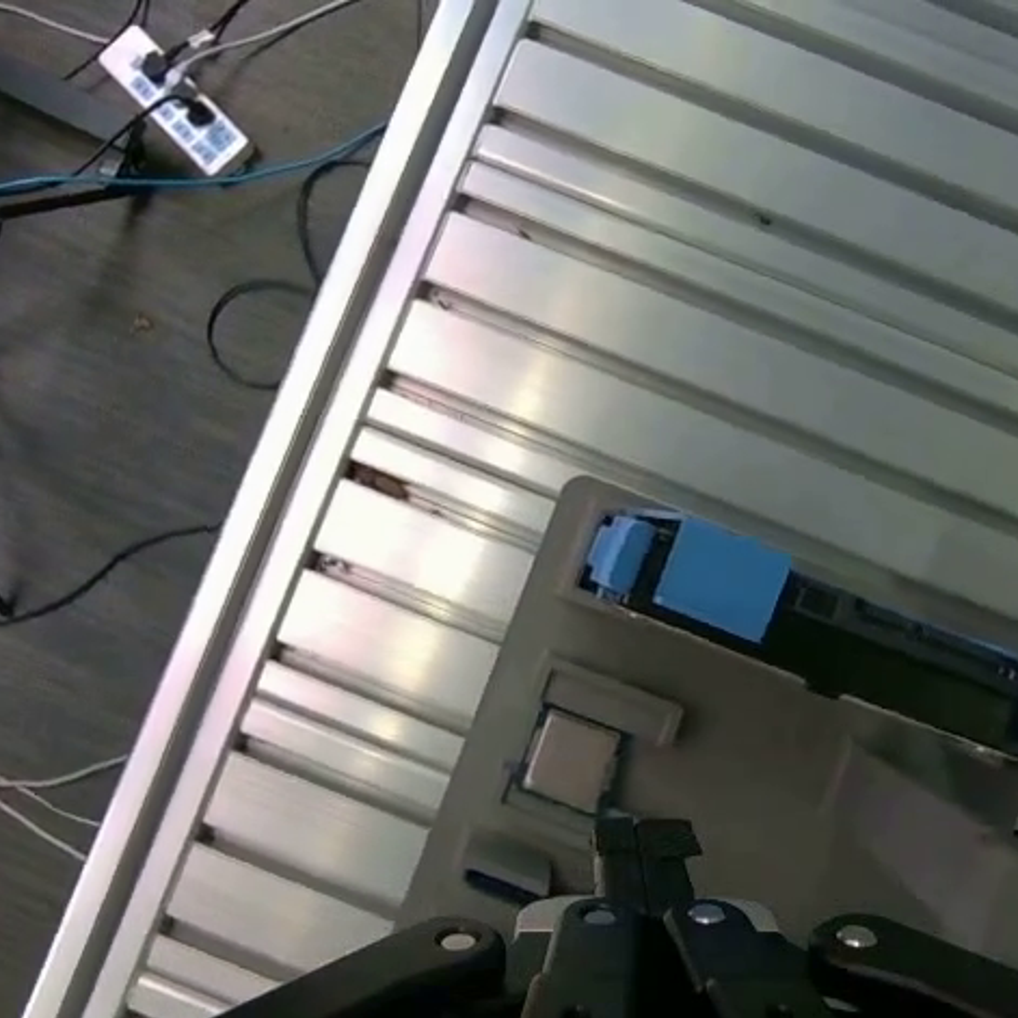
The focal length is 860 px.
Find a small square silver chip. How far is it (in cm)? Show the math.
Location: (571, 757)
Edges: (555, 803), (587, 720)
Size in the image = √((587 - 555)² + (803 - 720)²) = 89 px
Actual size ≈ 3.3 cm
Depth = focal length · actual size / size in the image = 860 · 3.3 / 89 = 31.9 cm
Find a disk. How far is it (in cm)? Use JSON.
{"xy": [913, 651], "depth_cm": 19.6}
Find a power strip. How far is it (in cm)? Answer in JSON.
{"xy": [180, 119], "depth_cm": 118.3}
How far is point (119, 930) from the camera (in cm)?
34.5
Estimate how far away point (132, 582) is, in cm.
118.8
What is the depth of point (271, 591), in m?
0.350
